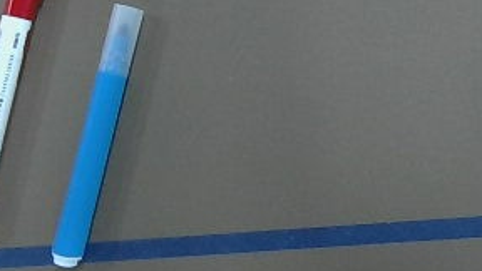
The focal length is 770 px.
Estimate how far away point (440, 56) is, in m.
0.382
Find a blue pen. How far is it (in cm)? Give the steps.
Location: (72, 230)
Endpoints: (64, 266), (129, 7)
Size in pixels = sqrt((129 - 64)^2 + (266 - 7)^2) = 267 px
Actual size ≈ 13.2 cm
Distance from the camera = focal length * actual size / size in pixels = 770 * 13.2 / 267 = 38.1 cm
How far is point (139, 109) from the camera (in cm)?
39.6
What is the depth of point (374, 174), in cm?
38.0
